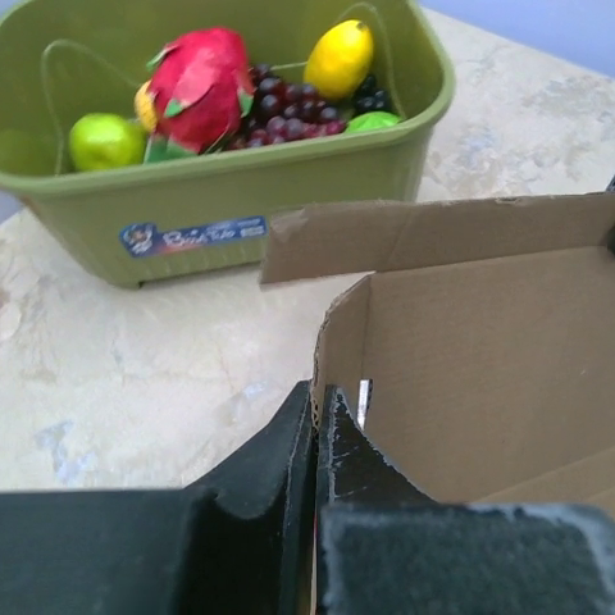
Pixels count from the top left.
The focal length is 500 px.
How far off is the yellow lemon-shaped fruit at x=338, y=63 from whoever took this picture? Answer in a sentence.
The depth at the yellow lemon-shaped fruit at x=338, y=63 is 50.9 cm.

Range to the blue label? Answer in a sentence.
The blue label has a depth from the camera of 41.5 cm.

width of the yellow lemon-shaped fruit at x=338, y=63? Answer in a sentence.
The span of the yellow lemon-shaped fruit at x=338, y=63 from edge to edge is 6.0 cm.

